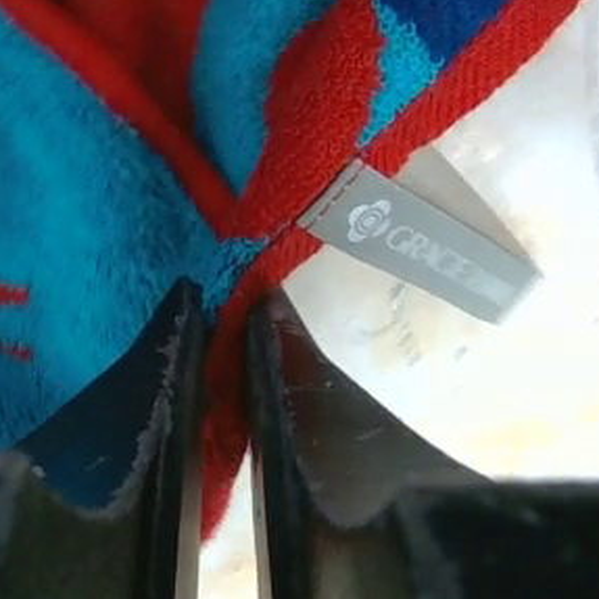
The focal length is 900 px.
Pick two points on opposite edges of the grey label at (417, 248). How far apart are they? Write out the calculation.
True size ≈ 1.4 cm
Endpoints: (400, 279), (440, 211)
Apparent size = √((440 - 400)² + (279 - 211)²) = 79 px
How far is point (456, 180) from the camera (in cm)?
15.7
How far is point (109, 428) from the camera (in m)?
0.09
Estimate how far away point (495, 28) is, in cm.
12.4
